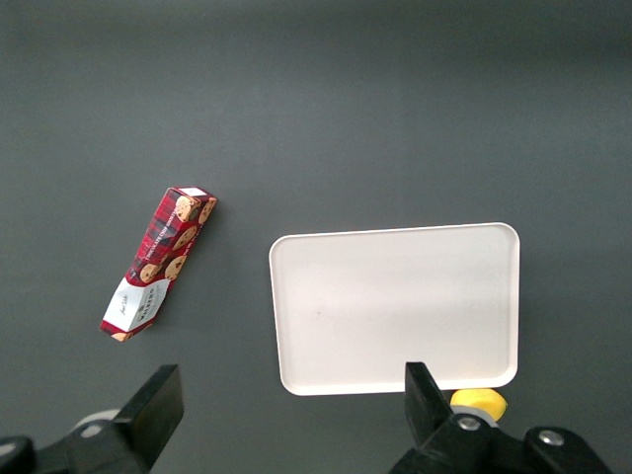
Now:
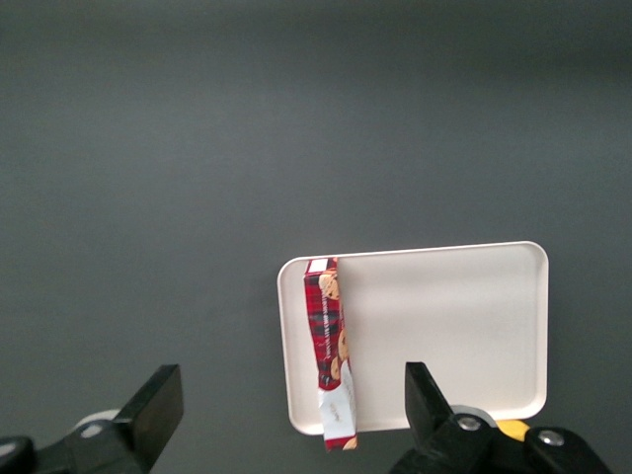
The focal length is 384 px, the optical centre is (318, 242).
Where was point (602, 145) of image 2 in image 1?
[573, 132]
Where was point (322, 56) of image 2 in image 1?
[309, 53]
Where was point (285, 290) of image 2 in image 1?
[276, 265]
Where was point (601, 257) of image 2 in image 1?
[572, 238]
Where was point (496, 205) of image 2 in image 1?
[470, 189]
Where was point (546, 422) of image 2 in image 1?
[517, 391]
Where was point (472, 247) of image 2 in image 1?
[447, 227]
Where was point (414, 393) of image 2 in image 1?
on the gripper
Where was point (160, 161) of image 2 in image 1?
[167, 149]
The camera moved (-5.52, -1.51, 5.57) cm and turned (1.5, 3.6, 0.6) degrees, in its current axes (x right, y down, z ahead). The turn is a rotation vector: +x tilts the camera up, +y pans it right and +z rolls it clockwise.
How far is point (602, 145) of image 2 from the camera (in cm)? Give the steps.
Same point in image 1: (573, 132)
Lens distortion: small
With the camera's turn undone = (573, 132) rotated by (-1.5, -3.6, -0.6) degrees = (537, 144)
Disparity in x = 537 − 602 = -65 px
Pixels from centre = 537 − 318 = 219 px
Depth = (focal length × move right − pixels from centre × move ahead) ÷ disparity = (384 × (-5.52) − 219 × 5.57) ÷ (-65) = (-2119.68 − 1219.83) ÷ (-65) = -3339.51 ÷ (-65) = 51.4 cm
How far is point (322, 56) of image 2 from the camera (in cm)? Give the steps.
Same point in image 1: (309, 53)
Lens distortion: small
With the camera's turn undone = (309, 53) rotated by (-1.5, -3.6, -0.6) degrees = (283, 65)
Disparity in x = 283 − 322 = -39 px
Pixels from centre = 283 − 318 = -35 px
Depth = (focal length × move right − pixels from centre × move ahead) ÷ disparity = (384 × (-5.52) − (-35) × 5.57) ÷ (-39) = (-2119.68 − (-194.95)) ÷ (-39) = -1924.73 ÷ (-39) = 49.4 cm
